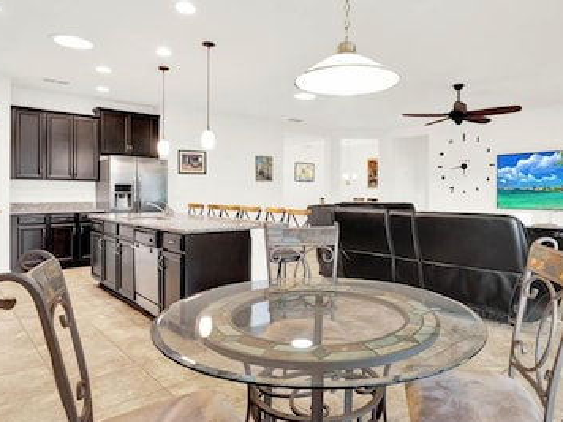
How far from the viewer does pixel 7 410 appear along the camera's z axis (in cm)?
248

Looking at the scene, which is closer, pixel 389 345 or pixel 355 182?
pixel 389 345

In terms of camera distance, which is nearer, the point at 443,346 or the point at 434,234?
the point at 443,346

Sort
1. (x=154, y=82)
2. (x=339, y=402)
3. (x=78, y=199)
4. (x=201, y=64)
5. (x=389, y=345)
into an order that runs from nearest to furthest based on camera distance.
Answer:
(x=389, y=345) < (x=339, y=402) < (x=201, y=64) < (x=154, y=82) < (x=78, y=199)

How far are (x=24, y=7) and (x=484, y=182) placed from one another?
754cm

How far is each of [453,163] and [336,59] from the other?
7.34 m

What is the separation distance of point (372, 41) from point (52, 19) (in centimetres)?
293

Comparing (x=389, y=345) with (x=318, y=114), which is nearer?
(x=389, y=345)

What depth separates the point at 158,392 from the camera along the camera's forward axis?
2.58 m

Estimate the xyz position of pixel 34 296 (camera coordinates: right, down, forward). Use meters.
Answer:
(-0.57, 0.20, 1.06)

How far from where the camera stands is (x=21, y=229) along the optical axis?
606 centimetres

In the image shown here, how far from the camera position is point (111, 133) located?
6.82 m

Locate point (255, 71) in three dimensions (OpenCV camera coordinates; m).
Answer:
(-0.29, -1.77, 5.29)

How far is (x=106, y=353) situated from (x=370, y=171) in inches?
459

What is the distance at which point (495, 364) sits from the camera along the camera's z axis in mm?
2701

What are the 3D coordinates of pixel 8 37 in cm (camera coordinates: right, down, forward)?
(-264, -173, 442)

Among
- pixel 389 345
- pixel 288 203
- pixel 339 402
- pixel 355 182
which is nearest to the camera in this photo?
pixel 389 345

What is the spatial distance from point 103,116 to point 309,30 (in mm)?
4138

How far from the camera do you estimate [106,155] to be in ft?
22.3

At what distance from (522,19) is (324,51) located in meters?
1.94

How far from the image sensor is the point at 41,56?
4.98m

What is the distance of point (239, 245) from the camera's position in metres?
3.85

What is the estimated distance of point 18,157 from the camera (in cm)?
620
